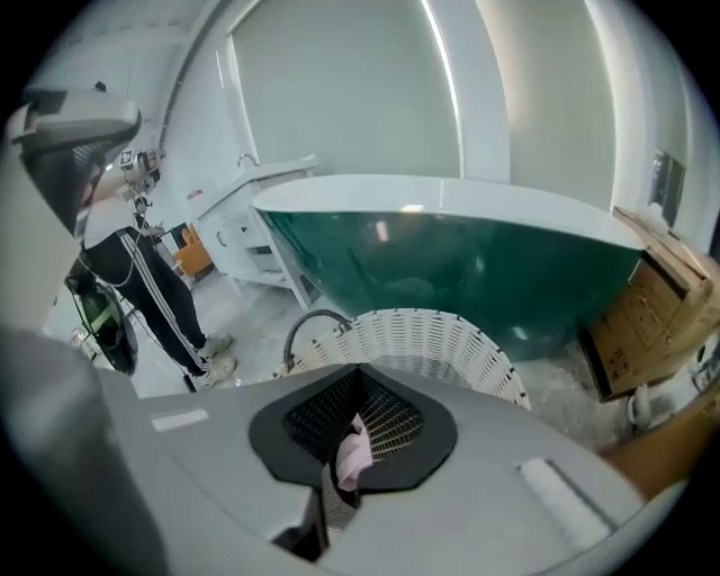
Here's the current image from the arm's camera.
Query: Is pixel <404, 348> or is pixel <395, 195> the farther one from the camera? Use a full sentence.
Result: Ranking pixel <404, 348> and pixel <395, 195> by depth, the farther comes out as pixel <395, 195>.
Query: Estimate the camera's range to pixel <390, 180>. Use a full sentence.
Result: The z-distance from the camera to pixel <390, 180> is 29.1 inches.
Query: Tell me the distance from the viewpoint to pixel <419, 324>. Use a full sentence.
Result: From where the picture was taken, pixel <419, 324> is about 12.5 inches away.
